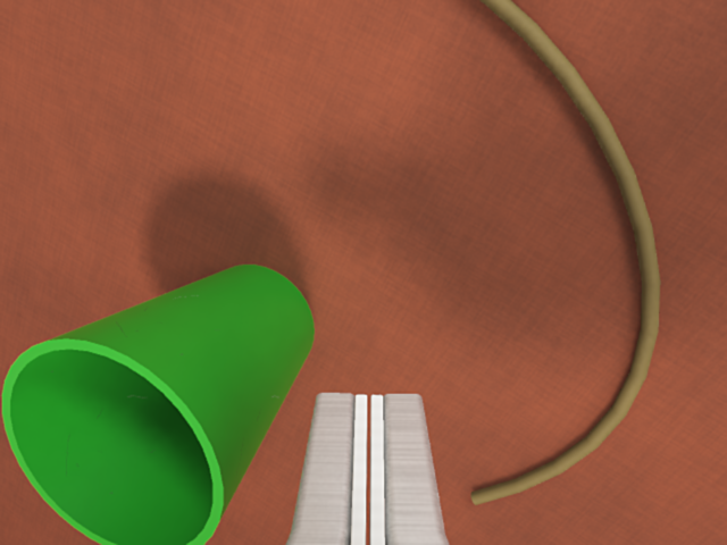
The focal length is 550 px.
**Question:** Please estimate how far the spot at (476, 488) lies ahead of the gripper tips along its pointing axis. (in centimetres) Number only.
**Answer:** 5.5

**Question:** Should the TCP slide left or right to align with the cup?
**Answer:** left

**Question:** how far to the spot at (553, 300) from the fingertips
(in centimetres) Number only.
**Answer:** 10.8

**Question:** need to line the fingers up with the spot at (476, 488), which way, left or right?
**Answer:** right

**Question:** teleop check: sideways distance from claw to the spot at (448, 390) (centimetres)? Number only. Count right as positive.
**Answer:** 3.2

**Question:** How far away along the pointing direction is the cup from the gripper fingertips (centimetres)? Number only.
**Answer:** 4.9

